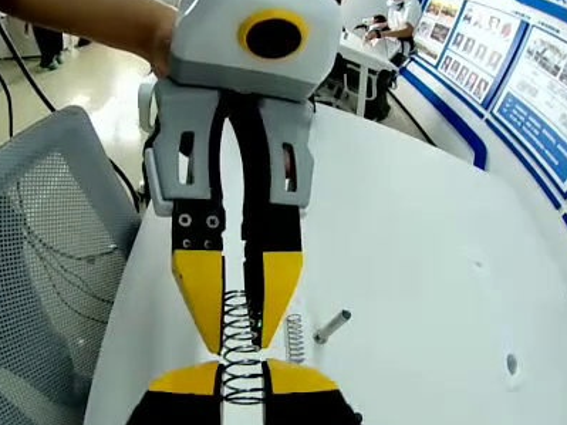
[request] Who is nearer to the camera, the spot at pixel (314,6) or the spot at pixel (205,121)? Reply in plain English.
[reply] Measured from the camera, the closer of the spot at pixel (314,6) and the spot at pixel (205,121) is the spot at pixel (314,6).
[request] Could you work out the distance between the spot at pixel (314,6) and the spot at pixel (249,3)? Reply in plain English.
[reply] A straight line from the spot at pixel (314,6) to the spot at pixel (249,3) would be 2.6 cm long.
[request] Does the spot at pixel (375,63) sit beyond the 100 cm mark from the camera?
[reply] yes
